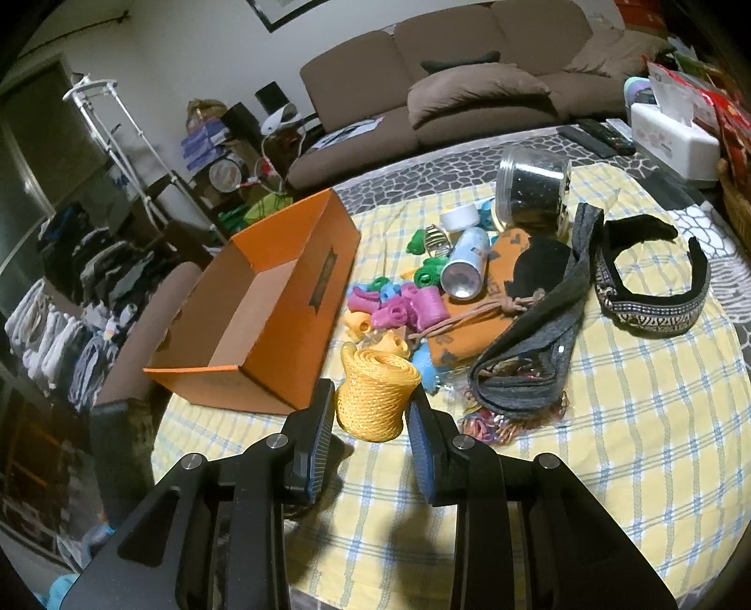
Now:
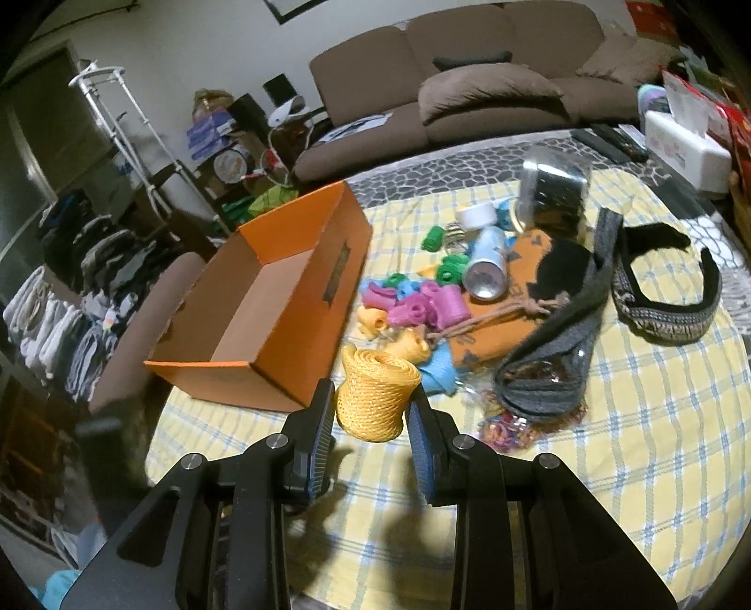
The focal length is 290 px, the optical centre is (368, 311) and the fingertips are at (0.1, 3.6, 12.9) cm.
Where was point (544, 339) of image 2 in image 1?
[520, 336]
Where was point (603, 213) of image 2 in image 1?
[582, 208]
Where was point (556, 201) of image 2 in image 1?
[534, 199]
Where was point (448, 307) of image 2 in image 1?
[426, 308]
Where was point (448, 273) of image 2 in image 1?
[426, 275]
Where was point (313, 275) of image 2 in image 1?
[299, 282]
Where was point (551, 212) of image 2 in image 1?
[530, 210]
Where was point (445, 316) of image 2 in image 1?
[424, 317]
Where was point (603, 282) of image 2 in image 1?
[579, 277]
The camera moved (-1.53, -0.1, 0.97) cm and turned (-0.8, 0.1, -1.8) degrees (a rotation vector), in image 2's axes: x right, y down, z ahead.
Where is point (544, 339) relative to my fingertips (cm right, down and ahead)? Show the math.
In image 1: (520, 336)
Lens distortion: too large to triangulate
Estimated depth ≈ 16.5 cm
Right of the camera ≈ 11.6 cm
Down from the camera ≈ 1.8 cm
Offset = (right, down, depth) − fingertips = (11.6, 1.8, 16.5) − (0.1, 3.6, 12.9) = (11.5, -1.8, 3.6) cm
Between the fingers? no
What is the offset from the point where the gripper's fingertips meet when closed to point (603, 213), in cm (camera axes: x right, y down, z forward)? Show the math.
In image 1: (582, 208)
Lens distortion: too large to triangulate
Estimated depth ≈ 17.0 cm
Right of the camera ≈ 19.5 cm
Down from the camera ≈ -8.1 cm
Offset = (right, down, depth) − fingertips = (19.5, -8.1, 17.0) − (0.1, 3.6, 12.9) = (19.4, -11.7, 4.1) cm
Between the fingers? no
